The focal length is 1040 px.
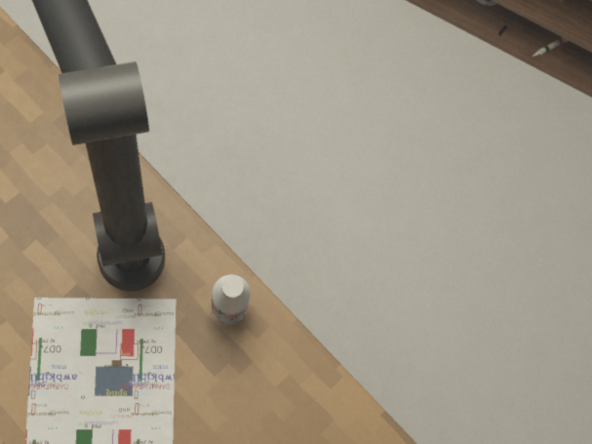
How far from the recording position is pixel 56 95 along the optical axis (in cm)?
166.3

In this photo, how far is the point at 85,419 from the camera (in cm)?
151.9

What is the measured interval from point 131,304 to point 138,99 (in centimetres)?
54.5

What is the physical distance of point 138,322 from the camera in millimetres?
1569

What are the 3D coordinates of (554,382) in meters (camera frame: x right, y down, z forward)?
(0.566, 0.350, 2.281)

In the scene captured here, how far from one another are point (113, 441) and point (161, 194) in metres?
0.383

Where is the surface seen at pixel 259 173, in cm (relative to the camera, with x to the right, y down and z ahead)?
(-8.1, -11.0, 235.3)

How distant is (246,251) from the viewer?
2295mm

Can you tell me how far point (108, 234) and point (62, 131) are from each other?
0.991ft

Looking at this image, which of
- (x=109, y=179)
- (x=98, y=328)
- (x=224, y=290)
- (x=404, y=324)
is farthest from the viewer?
(x=404, y=324)

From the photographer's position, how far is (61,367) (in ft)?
5.045

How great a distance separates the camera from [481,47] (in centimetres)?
250.7

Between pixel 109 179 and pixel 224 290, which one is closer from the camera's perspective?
pixel 109 179

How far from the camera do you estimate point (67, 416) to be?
1.518m

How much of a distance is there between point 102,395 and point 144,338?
0.104m

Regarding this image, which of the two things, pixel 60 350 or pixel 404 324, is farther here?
pixel 404 324

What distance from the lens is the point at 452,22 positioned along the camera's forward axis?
251.1 cm
